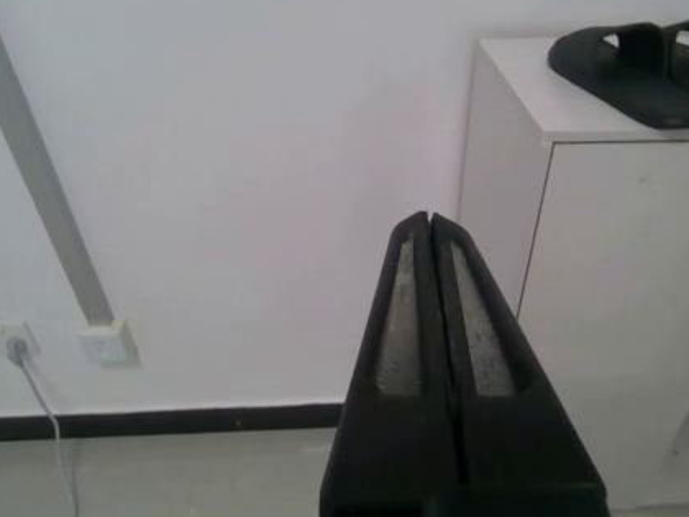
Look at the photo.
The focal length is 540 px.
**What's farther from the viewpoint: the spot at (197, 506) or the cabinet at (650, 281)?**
The spot at (197, 506)

